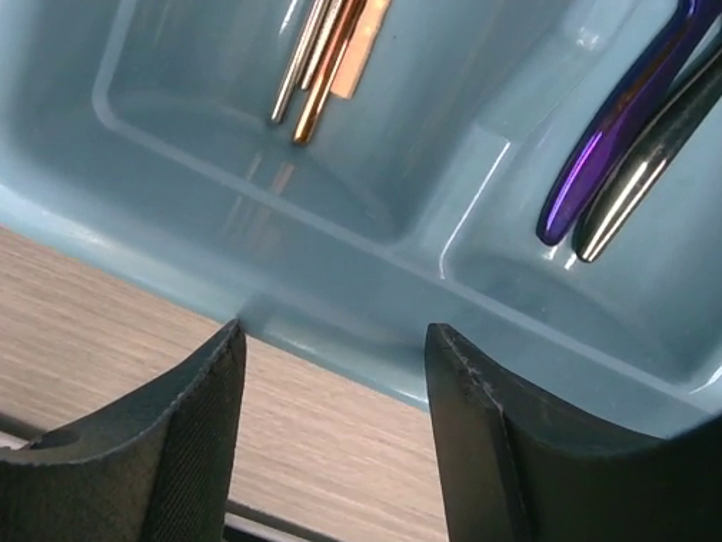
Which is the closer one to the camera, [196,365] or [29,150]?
[196,365]

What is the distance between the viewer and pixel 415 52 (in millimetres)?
203

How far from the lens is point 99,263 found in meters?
0.145

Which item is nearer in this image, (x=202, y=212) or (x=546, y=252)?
(x=202, y=212)

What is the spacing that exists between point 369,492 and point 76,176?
0.223 metres

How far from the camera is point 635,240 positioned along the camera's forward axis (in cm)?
22.9

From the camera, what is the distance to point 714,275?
0.693ft

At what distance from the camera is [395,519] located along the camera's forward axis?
0.305m

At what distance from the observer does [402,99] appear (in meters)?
0.210

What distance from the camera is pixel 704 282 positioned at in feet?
0.704

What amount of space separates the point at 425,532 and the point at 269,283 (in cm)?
22.0

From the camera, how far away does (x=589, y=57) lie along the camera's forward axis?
0.138 m

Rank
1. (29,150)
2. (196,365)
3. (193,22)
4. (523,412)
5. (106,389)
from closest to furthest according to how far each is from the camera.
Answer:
(523,412) < (196,365) < (29,150) < (193,22) < (106,389)

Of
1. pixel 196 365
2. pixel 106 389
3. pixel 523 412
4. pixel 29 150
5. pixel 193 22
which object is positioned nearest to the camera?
pixel 523 412

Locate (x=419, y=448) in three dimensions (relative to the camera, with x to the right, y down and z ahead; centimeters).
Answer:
(2.9, 8.9, 28.4)

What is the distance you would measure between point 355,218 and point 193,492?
118 millimetres

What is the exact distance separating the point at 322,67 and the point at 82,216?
4.08 inches

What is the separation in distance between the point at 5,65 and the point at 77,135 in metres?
0.029

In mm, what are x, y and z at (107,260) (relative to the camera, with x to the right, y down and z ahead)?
(-65, -3, 144)

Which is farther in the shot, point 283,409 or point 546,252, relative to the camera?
point 283,409

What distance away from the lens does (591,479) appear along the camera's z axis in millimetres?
51

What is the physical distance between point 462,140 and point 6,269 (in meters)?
0.209

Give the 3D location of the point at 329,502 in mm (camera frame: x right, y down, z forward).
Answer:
(-17, 123, 300)
